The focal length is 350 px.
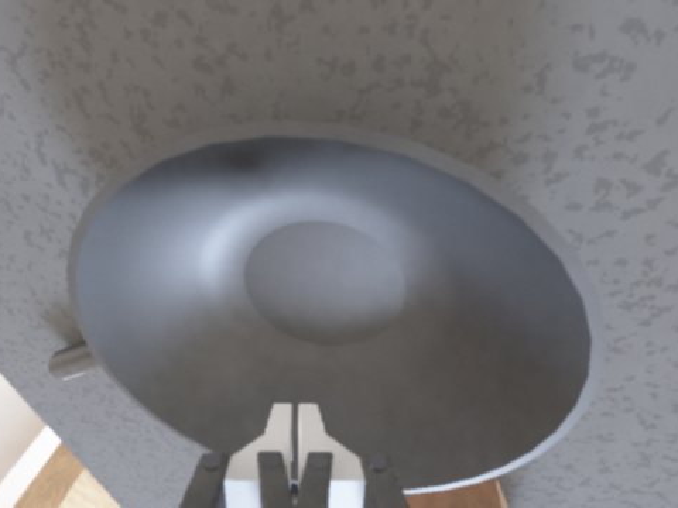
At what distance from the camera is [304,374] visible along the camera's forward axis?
170 mm

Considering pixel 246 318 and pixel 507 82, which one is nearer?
pixel 507 82

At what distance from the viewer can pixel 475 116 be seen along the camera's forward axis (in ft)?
0.354

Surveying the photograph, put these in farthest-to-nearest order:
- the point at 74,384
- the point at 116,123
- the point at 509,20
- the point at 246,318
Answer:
1. the point at 74,384
2. the point at 246,318
3. the point at 116,123
4. the point at 509,20

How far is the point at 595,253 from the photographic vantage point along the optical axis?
130 mm

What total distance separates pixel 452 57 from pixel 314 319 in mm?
109

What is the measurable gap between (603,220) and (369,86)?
0.086m

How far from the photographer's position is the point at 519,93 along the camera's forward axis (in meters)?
0.104

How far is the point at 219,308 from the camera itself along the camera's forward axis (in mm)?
153

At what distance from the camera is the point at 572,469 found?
206 mm

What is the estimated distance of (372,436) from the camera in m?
0.160

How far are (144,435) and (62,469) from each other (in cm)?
108.6

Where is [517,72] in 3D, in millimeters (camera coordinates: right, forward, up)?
(47, 101, 49)

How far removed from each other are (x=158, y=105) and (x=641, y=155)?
5.83 inches

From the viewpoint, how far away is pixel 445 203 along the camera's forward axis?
9.8 cm

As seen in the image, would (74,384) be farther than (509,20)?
Yes

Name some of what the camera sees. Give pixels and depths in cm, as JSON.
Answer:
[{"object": "bowl", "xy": [338, 299], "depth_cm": 14.8}]

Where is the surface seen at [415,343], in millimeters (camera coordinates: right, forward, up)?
(31, 154, -38)
